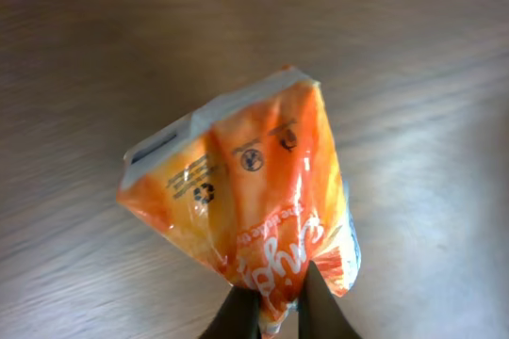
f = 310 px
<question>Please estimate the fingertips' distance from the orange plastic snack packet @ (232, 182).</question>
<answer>37 mm</answer>
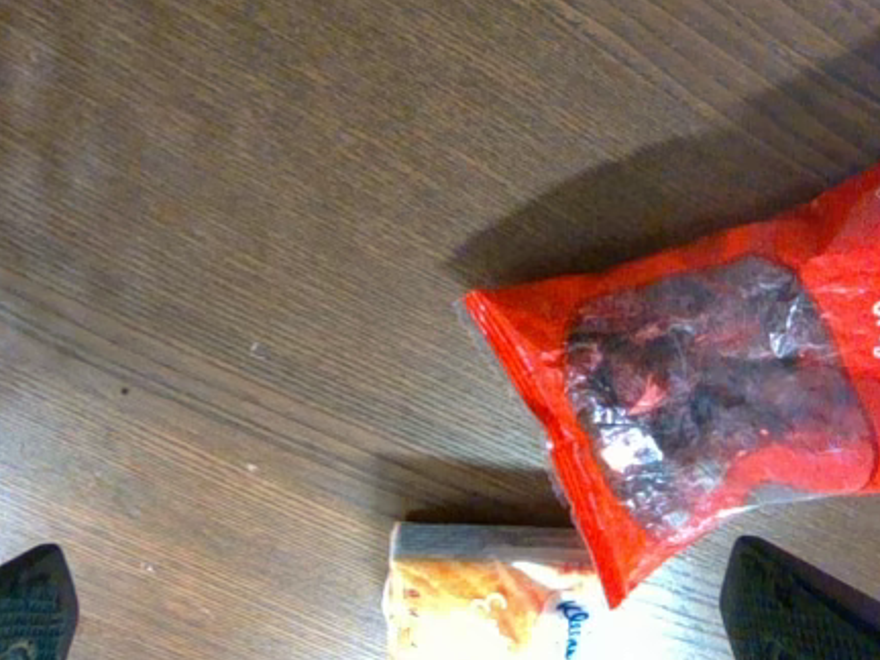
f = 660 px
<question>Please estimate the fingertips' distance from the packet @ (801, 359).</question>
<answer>144 mm</answer>
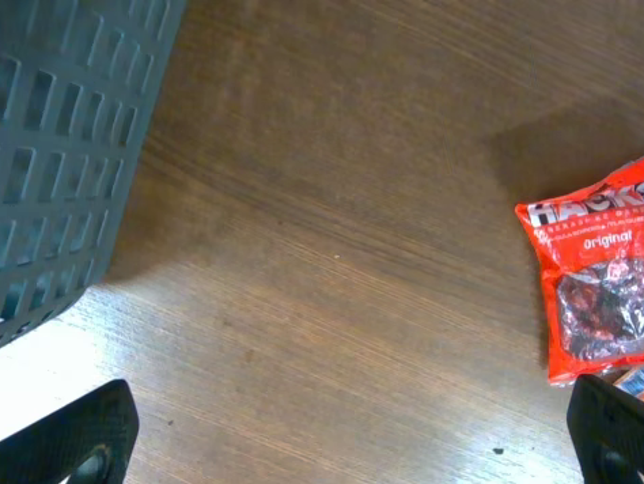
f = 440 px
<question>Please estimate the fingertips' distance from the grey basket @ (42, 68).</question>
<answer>207 mm</answer>
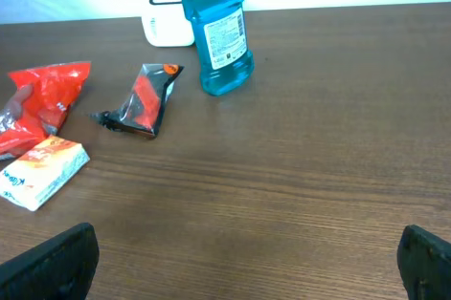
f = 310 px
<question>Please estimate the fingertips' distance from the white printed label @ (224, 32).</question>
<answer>304 mm</answer>
